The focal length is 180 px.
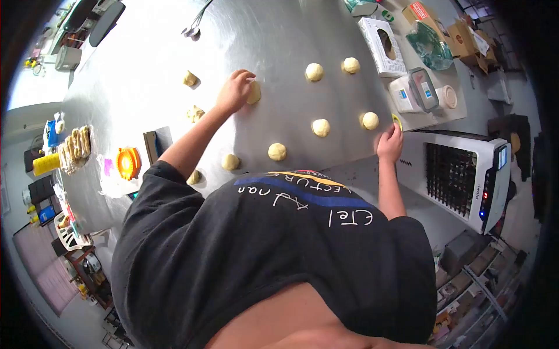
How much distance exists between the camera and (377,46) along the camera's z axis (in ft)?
1.21

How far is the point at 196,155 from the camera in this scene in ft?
1.16

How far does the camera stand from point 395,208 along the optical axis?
343 millimetres

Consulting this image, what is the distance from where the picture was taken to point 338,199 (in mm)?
220

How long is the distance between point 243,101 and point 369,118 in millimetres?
329

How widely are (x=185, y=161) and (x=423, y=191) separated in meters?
1.36

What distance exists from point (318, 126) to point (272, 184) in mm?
287

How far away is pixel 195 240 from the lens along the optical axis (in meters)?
0.14

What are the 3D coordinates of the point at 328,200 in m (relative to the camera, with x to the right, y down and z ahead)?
(0.069, 0.028, 0.220)

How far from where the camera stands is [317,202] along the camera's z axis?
0.21 m

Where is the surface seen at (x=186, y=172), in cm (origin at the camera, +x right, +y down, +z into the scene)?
(-18.5, -1.3, 34.6)

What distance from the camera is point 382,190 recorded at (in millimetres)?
405

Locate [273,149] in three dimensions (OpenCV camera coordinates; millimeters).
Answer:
(-1, -73, 454)

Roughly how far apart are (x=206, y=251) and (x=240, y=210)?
0.05 metres

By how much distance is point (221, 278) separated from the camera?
0.418ft

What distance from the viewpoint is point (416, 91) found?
12.57 inches

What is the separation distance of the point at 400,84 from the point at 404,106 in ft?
0.25
